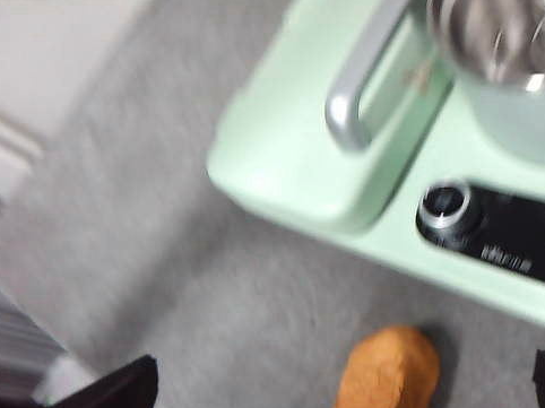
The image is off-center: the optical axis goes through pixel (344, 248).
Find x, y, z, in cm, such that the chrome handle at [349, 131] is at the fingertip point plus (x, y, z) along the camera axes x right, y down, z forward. (0.2, -10.5, 20.4)
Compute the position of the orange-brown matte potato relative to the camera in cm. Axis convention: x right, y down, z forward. (2.7, 8.1, 31.4)
